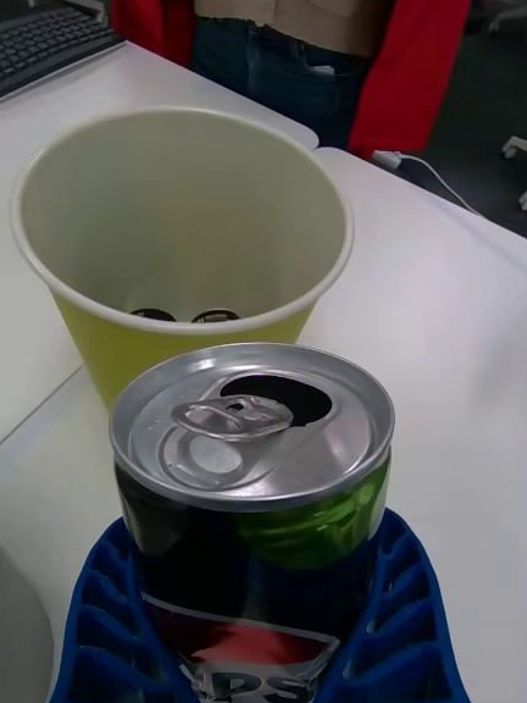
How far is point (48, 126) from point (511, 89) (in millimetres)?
2905

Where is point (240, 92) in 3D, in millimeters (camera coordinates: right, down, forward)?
(-39, -445, 823)

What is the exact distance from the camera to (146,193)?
384 millimetres

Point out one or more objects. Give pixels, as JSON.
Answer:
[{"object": "can", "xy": [254, 503]}]

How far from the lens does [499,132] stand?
2.418 metres

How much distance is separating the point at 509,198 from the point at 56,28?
193.2cm

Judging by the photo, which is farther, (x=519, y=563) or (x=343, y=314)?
(x=343, y=314)

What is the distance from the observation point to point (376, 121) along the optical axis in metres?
0.813

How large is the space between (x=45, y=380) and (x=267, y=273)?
238 millimetres

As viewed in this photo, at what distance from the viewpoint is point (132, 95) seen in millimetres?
756

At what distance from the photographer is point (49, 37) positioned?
2.545 ft

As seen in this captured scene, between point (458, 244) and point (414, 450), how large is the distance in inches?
13.12

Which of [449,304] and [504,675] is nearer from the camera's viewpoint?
[504,675]

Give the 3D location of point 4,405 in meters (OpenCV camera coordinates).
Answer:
(-0.240, 0.050, 0.440)

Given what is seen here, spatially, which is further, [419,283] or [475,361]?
[419,283]

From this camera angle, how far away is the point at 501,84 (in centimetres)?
273.0

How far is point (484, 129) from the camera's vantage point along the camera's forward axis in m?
2.420

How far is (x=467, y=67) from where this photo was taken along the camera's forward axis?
9.256ft
